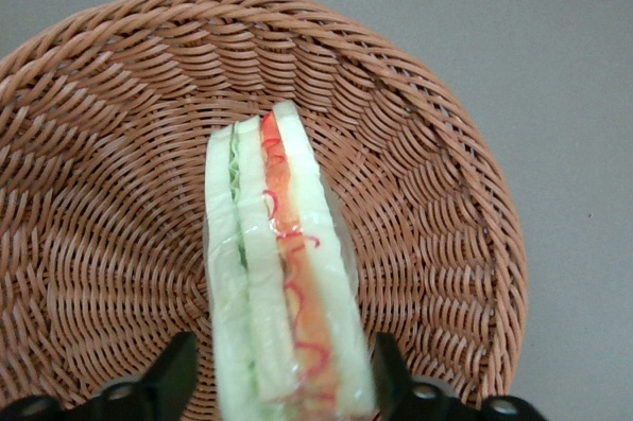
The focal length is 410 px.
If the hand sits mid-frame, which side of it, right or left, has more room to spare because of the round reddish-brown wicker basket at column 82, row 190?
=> Right
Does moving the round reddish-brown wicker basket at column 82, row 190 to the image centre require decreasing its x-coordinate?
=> No
